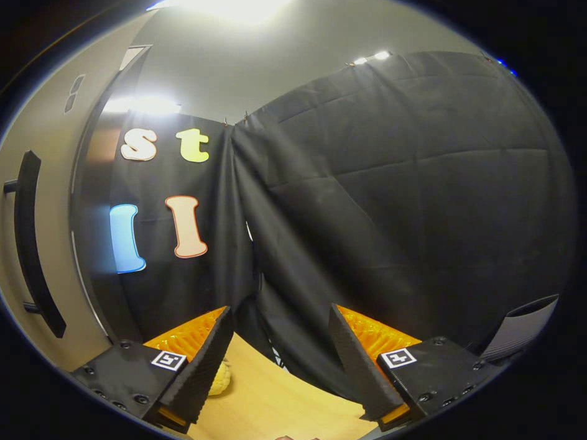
- Using depth, how far is the black cloth wall located at (x=409, y=214) from the spot at pixel (x=268, y=266)?
1. 161.2 inches
2. 87.6 inches
3. 47.6 inches
4. 25.9 inches
- 4.
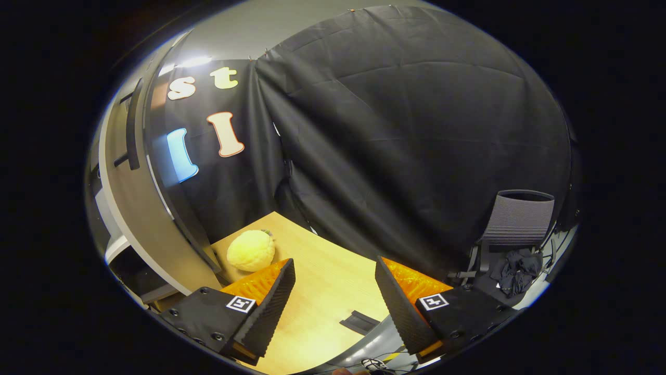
- Using depth, how far is the spot at pixel (x=445, y=229) from the yellow plush located at (x=251, y=250)?
1. 94.2 inches
2. 52.4 inches
3. 169.4 inches
4. 29.2 inches
- 4.
